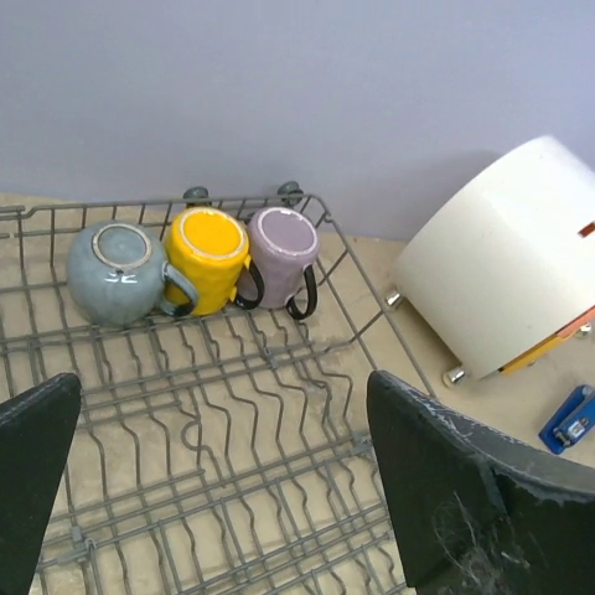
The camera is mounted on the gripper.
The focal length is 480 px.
To be in line with the grey-blue cup near <120, 272>, the fingertips should slide 10.4cm to the left.
The yellow mug lies roughly 34.5cm from the fingertips.
Distance from the claw tips to the lilac cup near <285, 244> is estimated at 38.0cm.
Counting only the direction the gripper points, the grey-blue cup near <120, 272> is ahead of the jaw tips by 22.8cm.
From where the picture was taken, the dish rack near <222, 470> is about 45.8cm away.
